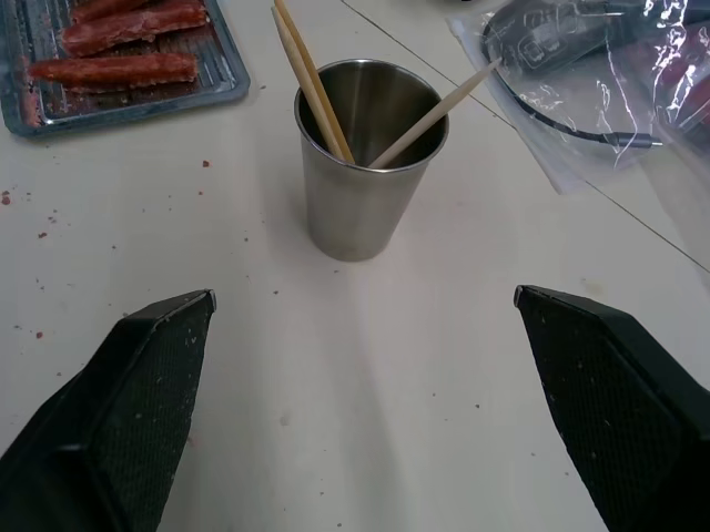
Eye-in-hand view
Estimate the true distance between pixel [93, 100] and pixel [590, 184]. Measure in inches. 13.8 inches
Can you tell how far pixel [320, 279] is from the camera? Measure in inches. 9.9 inches
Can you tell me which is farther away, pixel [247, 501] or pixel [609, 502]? pixel [247, 501]
